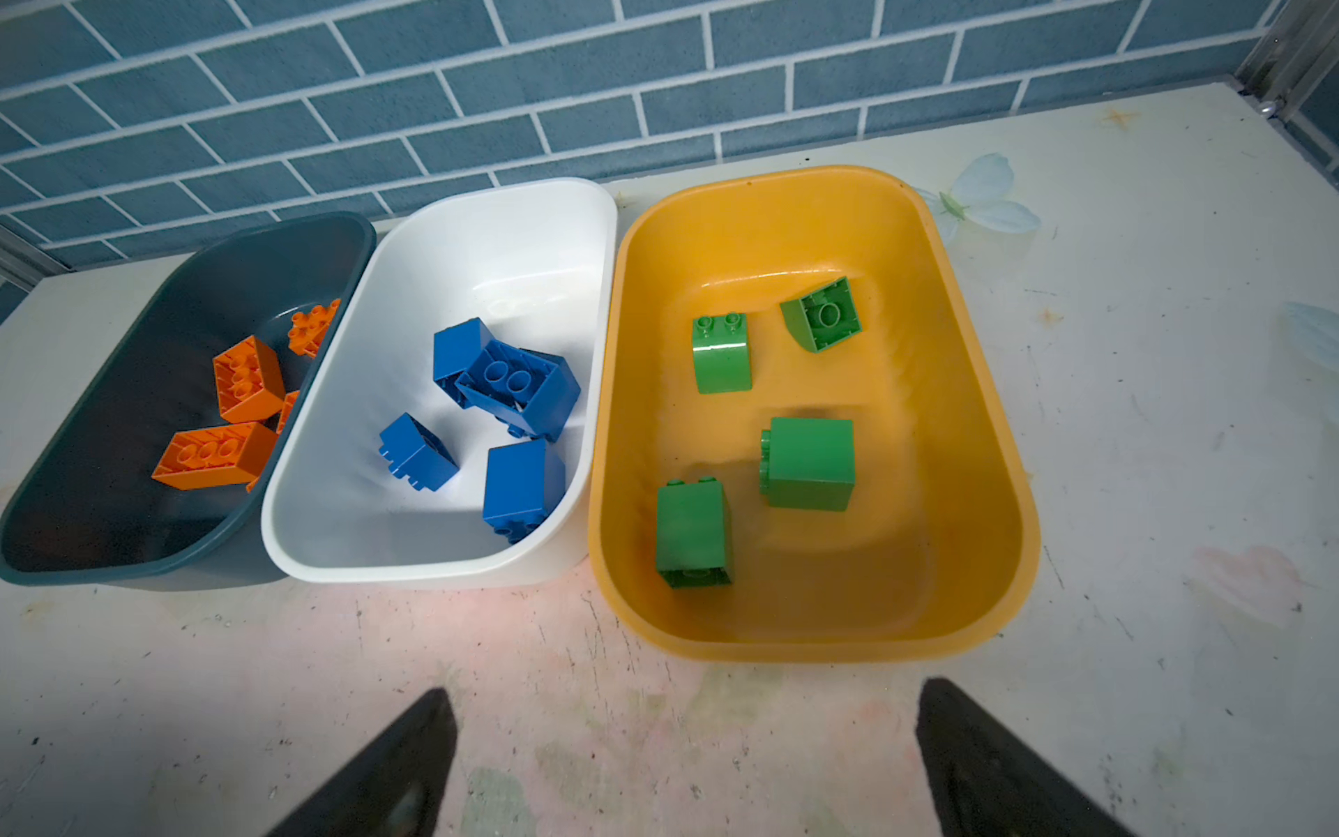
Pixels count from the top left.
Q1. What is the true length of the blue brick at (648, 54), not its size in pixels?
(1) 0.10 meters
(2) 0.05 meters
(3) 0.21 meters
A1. 3

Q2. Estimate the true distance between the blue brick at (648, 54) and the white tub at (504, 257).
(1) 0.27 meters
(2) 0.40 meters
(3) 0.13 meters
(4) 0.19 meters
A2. 4

